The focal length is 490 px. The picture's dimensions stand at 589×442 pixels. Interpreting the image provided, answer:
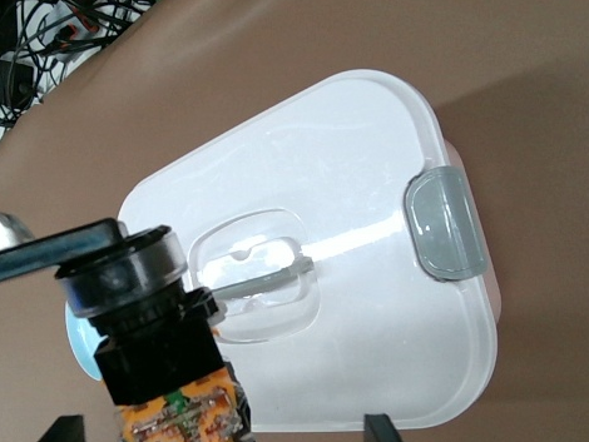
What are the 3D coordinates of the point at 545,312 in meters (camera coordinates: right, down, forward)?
(0.198, 0.073, 0.395)

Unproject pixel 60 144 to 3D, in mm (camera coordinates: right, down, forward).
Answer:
(-393, -129, 794)

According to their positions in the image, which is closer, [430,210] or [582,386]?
[430,210]

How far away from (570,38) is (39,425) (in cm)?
95.1

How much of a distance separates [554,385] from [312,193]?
0.820 feet

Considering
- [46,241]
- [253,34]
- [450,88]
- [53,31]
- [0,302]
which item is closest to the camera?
[46,241]

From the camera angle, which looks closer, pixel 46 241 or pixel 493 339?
pixel 46 241

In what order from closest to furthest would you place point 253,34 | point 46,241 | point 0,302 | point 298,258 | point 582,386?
1. point 46,241
2. point 298,258
3. point 582,386
4. point 253,34
5. point 0,302

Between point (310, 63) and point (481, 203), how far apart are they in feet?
0.741

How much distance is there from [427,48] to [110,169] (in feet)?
1.576

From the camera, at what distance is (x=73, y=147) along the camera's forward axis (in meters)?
0.773

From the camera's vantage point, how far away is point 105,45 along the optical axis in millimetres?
724

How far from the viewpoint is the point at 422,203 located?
0.289 meters

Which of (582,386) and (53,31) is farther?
(53,31)

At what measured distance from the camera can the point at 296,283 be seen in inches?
13.69

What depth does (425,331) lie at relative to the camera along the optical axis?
0.293m

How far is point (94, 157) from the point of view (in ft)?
2.424

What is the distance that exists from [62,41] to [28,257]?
2.355 ft

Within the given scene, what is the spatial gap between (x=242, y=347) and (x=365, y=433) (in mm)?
244

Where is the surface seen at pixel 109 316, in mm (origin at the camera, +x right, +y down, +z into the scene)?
(-58, 30, 146)

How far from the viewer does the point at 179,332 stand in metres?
0.148

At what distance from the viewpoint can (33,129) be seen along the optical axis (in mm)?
849

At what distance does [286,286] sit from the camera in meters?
0.353
